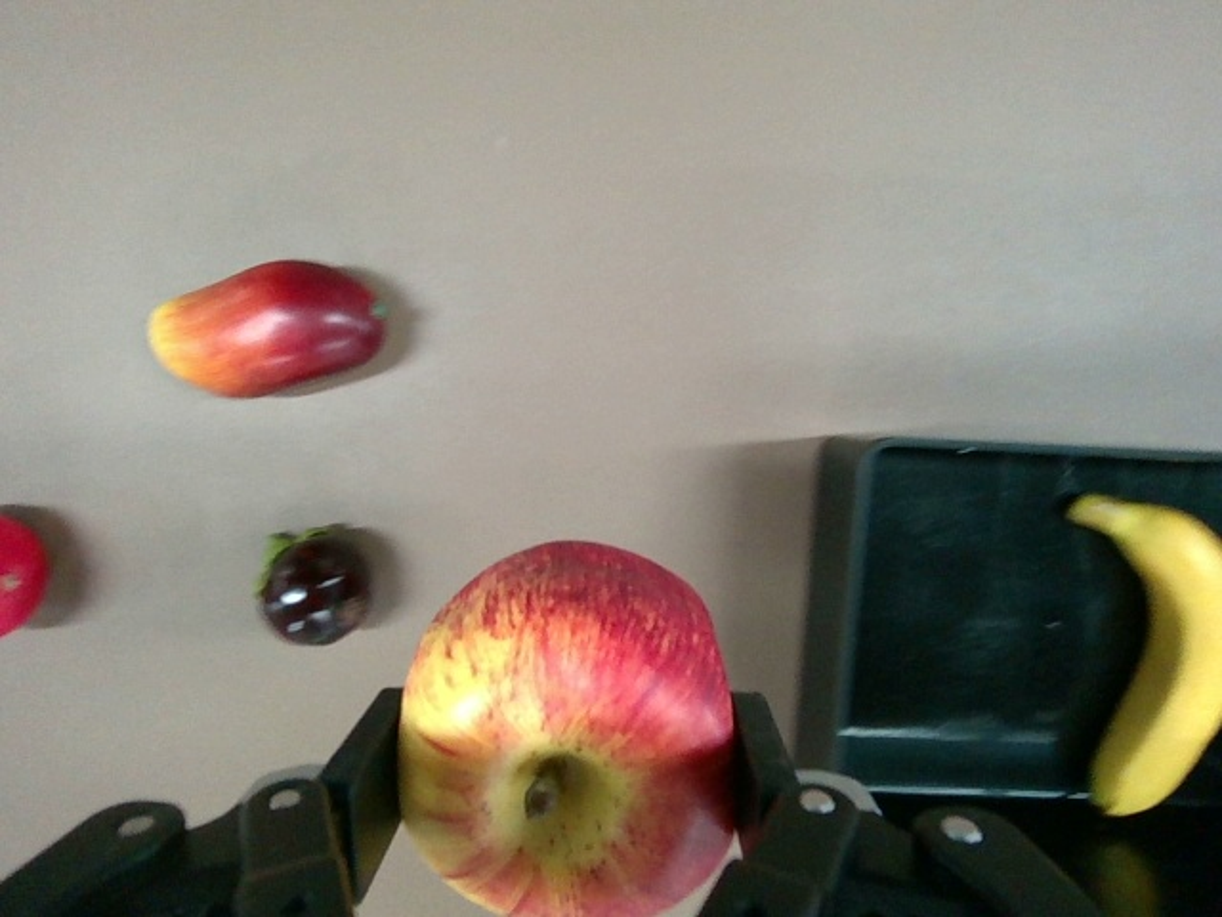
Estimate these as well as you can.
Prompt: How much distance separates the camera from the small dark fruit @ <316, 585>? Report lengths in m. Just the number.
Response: 0.392

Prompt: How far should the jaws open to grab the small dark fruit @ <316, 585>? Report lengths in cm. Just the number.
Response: 5.7

